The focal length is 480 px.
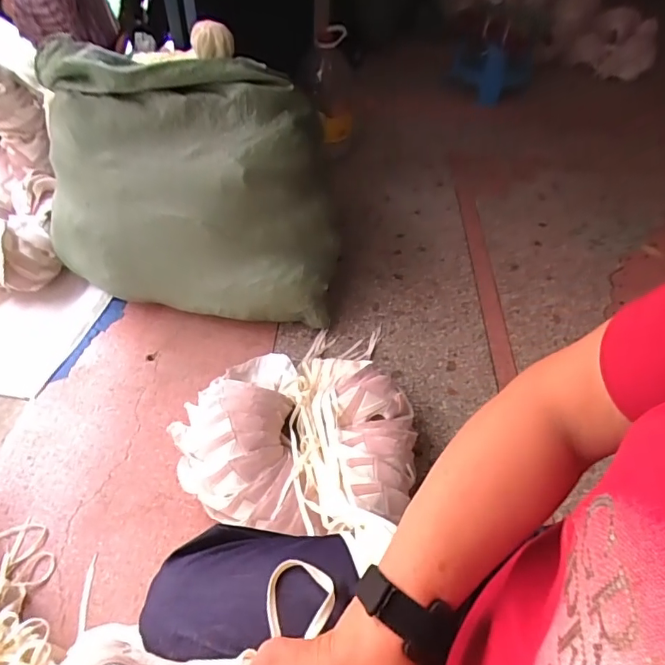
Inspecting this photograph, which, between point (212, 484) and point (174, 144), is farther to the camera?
point (174, 144)

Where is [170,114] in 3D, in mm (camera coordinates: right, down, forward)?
(-323, -435, 957)

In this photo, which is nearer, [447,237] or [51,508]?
[51,508]

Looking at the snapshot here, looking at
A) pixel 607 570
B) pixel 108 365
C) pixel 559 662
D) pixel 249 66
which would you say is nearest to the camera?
pixel 607 570

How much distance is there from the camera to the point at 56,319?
1.33 m

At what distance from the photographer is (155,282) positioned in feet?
3.63

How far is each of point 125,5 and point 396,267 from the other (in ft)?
3.62

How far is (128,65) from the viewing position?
92.6cm

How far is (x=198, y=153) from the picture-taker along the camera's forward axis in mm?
971

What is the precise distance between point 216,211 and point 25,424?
0.59 m

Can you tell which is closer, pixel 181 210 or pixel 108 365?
pixel 181 210

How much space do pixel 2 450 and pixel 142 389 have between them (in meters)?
0.28

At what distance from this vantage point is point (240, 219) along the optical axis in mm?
1029

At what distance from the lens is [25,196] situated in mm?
1351

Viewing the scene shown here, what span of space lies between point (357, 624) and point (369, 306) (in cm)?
105.5

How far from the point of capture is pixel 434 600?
28.0 cm

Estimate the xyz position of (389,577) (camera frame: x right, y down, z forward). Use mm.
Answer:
(34, 149, 292)

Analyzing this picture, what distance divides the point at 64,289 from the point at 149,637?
114.4cm

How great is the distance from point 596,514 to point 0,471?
3.530 feet

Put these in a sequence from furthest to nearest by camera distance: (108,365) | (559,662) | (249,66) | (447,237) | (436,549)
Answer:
1. (447,237)
2. (108,365)
3. (249,66)
4. (436,549)
5. (559,662)

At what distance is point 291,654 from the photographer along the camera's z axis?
0.980ft

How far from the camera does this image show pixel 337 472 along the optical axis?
2.606ft

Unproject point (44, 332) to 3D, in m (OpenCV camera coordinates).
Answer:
(-0.795, -0.001, 1.328)
